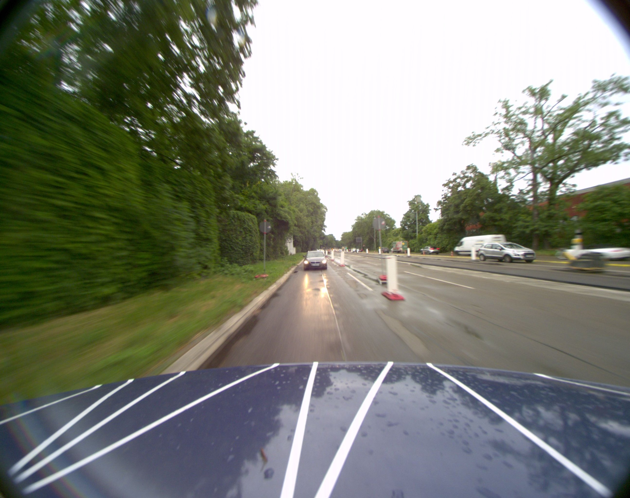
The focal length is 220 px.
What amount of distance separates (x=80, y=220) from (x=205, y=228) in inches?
191

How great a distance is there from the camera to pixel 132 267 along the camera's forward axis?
5644 mm

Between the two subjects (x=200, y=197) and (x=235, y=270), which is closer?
(x=200, y=197)

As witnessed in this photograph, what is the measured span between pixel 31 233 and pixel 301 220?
128 feet

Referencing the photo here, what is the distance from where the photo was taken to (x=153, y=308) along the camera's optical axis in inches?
204

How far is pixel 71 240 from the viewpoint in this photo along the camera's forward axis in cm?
426

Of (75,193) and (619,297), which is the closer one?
(75,193)

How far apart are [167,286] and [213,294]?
128cm

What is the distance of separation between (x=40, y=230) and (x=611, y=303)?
13.1m

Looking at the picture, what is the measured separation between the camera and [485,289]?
8.21 meters

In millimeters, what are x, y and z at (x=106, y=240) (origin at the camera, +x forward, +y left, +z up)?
(4930, 4665, 242)

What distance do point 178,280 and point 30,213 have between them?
3706 millimetres

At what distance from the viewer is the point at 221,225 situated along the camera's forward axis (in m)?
16.3

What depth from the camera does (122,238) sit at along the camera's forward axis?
536 cm

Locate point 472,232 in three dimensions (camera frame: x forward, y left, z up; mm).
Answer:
(38992, -27573, 3325)

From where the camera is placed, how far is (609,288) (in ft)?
24.3

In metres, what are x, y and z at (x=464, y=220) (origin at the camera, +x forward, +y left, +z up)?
(36.88, -24.66, 5.12)

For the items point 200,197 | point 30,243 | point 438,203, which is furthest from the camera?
point 438,203

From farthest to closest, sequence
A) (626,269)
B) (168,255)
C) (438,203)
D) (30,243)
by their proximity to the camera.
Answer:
1. (438,203)
2. (626,269)
3. (168,255)
4. (30,243)

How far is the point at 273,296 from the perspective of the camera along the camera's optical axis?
314 inches

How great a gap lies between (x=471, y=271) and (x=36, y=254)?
1727 centimetres

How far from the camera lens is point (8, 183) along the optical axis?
3552 mm

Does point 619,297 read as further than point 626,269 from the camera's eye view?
No
